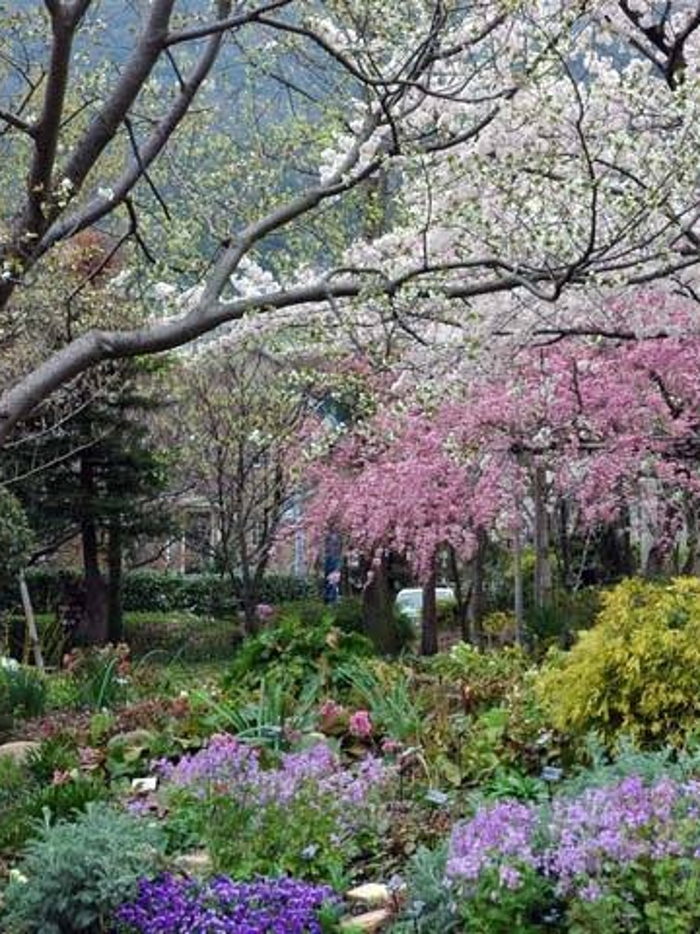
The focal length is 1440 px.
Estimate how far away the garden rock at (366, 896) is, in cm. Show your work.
Edge pixels: (345, 894), (392, 894)
Physical span ≈ 15.8 cm
Apparent span = 392 - 345 = 47 px
Depth = focal length · physical span / apparent span = 1440 · 15.8 / 47 = 484.1 cm
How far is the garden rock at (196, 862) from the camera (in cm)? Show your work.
Edge pixels: (175, 863), (212, 862)
Physical span ≈ 13.8 cm
Apparent span = √((212 - 175)² + (863 - 862)²) = 37 px
Depth = focal length · physical span / apparent span = 1440 · 13.8 / 37 = 537.1 cm
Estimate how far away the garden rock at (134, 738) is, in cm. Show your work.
Edge pixels: (108, 740), (155, 738)
Physical span ≈ 24.3 cm
Apparent span = √((155 - 108)² + (740 - 738)²) = 47 px
Depth = focal length · physical span / apparent span = 1440 · 24.3 / 47 = 744.5 cm
